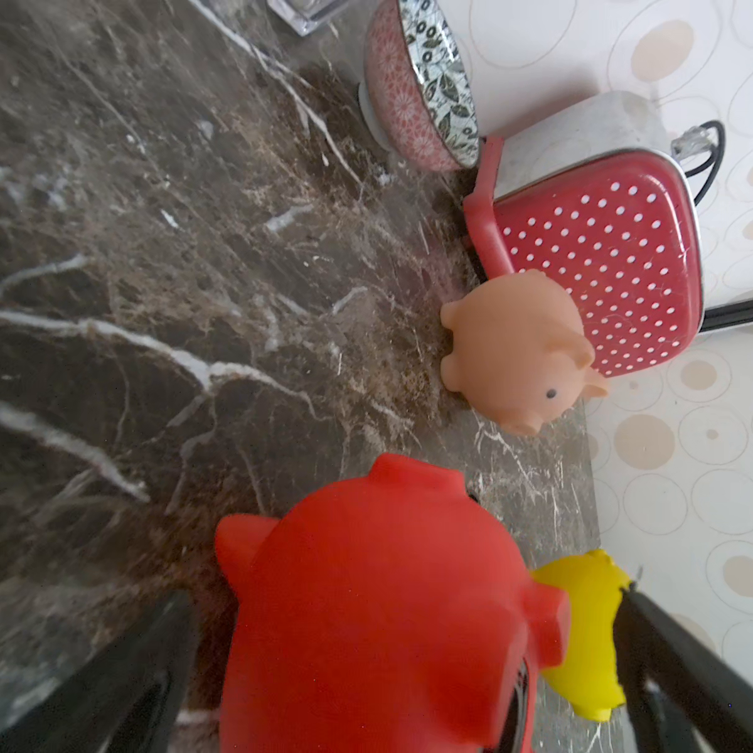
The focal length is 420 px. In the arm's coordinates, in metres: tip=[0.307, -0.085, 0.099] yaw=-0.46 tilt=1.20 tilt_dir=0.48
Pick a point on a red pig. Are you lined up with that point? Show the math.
Red pig: pixel (381, 605)
Where the gripper would land if lowered vertically: (328, 609)
Offset right in the picture ≈ 0.007 m
Offset up in the picture ≈ 0.001 m
Picture right, in the arm's axes = (cos(yaw), sin(yaw)) = (cos(-0.46), sin(-0.46)) = (0.896, -0.444)
Picture up, in the arm's axes = (-sin(yaw), cos(yaw)) = (0.444, 0.896)
Move = offset right · picture right + offset up · picture up = 0.007 · (0.896, -0.444) + 0.001 · (0.444, 0.896) = (0.007, -0.002) m
Target = tip + move = (0.307, -0.085) + (0.007, -0.002) = (0.314, -0.087) m
Distance to move = √(0.007² + (-0.002)²) = 0.007 m
Lined up (within 0.02 m)? 0.007 < 0.02, so yes
